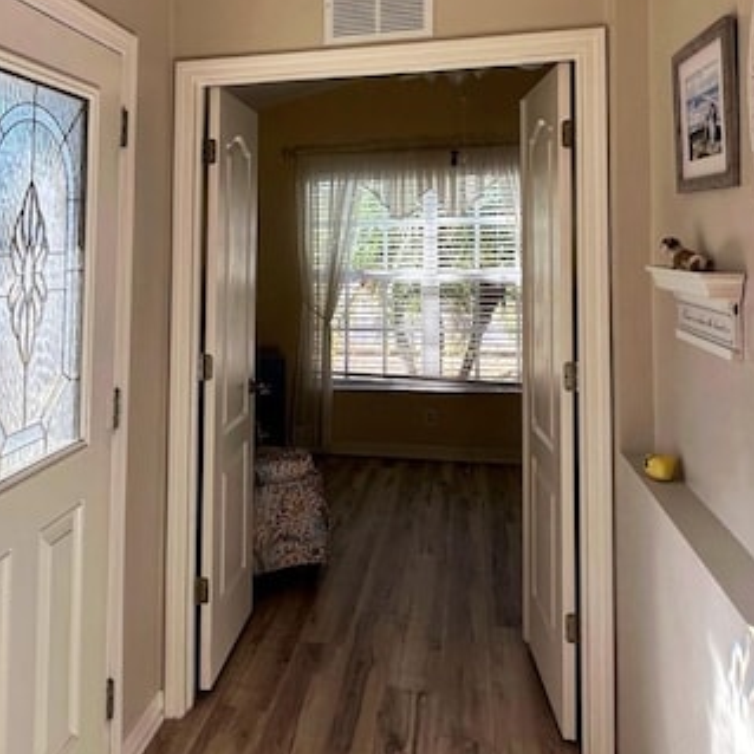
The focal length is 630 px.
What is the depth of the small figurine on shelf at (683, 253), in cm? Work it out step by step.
Endpoints: (660, 241), (710, 270)
True size ~ 12.5 cm
Size in the image = sqrt((710 - 660)**2 + (270 - 241)**2) = 58 px
Distance = focal length * true size / size in the image = 630 * 12.5 / 58 = 135.8 cm
